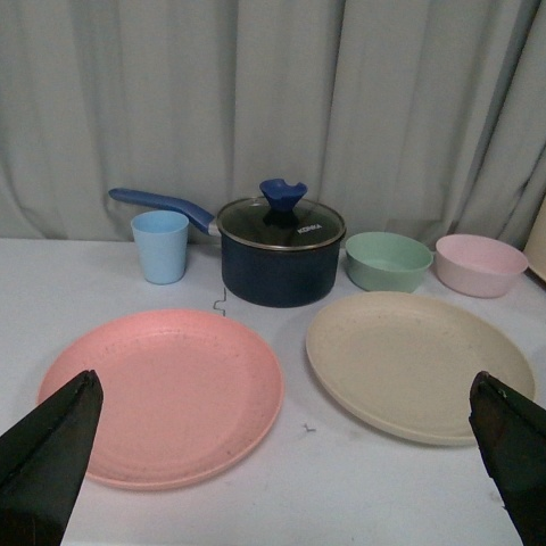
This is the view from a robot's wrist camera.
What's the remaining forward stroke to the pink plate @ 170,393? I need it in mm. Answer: 254 mm
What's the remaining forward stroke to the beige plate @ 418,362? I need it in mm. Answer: 299 mm
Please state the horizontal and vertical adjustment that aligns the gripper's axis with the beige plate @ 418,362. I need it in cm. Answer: 18.8 cm right and 25.1 cm down
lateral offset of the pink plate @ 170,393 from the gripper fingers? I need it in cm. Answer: 7.3 cm left
